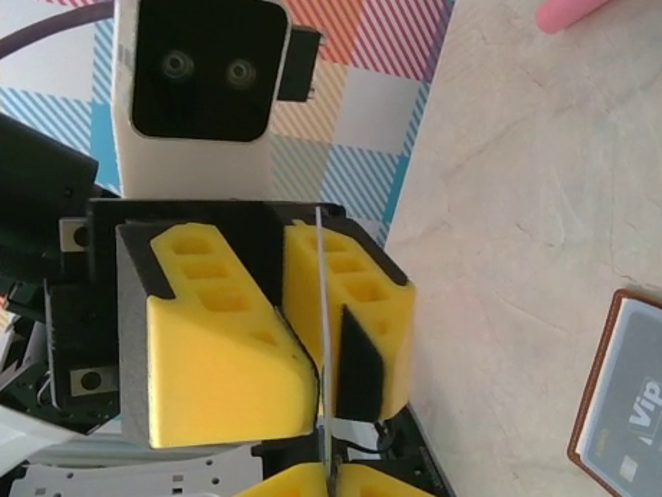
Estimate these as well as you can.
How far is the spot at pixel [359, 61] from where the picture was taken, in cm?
63.0 centimeters.
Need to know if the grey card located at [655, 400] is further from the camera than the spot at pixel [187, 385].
Yep.
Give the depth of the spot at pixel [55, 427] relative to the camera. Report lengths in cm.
29.4 centimeters.
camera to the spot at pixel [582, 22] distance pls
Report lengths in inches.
14.7 inches.
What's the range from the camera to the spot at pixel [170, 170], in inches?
6.9 inches.
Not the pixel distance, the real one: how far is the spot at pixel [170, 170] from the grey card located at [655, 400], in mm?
244 millimeters.
